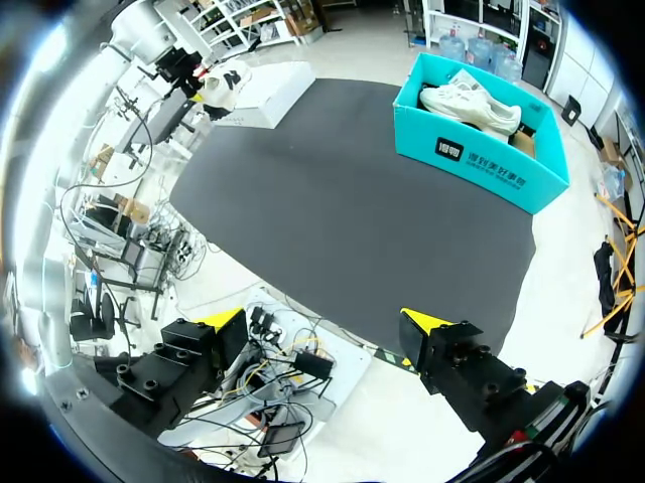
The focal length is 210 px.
If you stretched a string from the point at (377, 192) straight to the point at (463, 258), how long would it be?
1. 18 inches 2. 5 inches 3. 9 inches 4. 36 inches
3
Estimate the true distance between the point at (187, 230) and the point at (212, 69).
1. 304 inches 2. 140 inches 3. 65 inches 4. 30 inches
3
Is the point at (463, 258) less than 7 inches from the camera?
1. No 2. Yes
1
does the point at (261, 355) sit closer to the lens than the point at (377, 192) does
1. No 2. Yes
1
